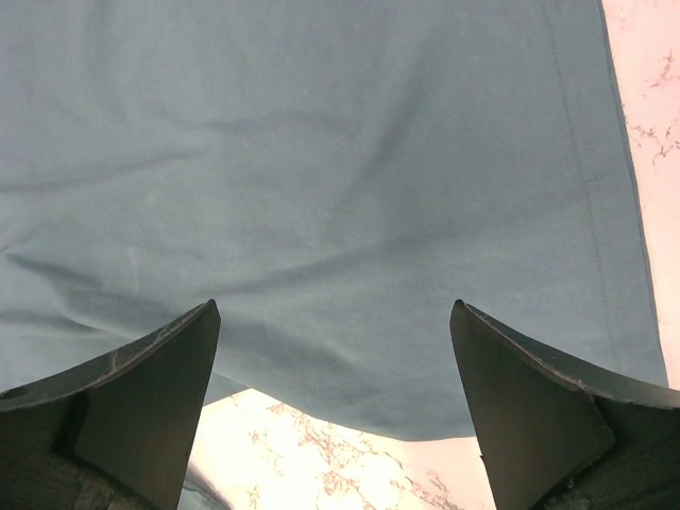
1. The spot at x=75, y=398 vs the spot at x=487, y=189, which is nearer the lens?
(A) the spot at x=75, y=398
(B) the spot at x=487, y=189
(A)
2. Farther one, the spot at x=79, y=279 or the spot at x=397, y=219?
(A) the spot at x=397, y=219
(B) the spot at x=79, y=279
(B)
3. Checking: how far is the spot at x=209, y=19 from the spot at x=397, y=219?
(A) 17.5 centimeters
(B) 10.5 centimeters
(A)
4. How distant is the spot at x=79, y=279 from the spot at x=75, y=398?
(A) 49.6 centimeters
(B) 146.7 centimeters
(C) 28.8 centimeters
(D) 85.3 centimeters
(C)
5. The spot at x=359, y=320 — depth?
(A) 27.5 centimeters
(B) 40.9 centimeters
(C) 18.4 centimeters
(A)
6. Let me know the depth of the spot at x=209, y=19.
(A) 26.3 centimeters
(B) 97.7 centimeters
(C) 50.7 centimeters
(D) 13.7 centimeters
(A)
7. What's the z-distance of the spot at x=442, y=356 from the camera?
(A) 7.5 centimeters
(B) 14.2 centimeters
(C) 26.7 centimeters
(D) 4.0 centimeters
(C)
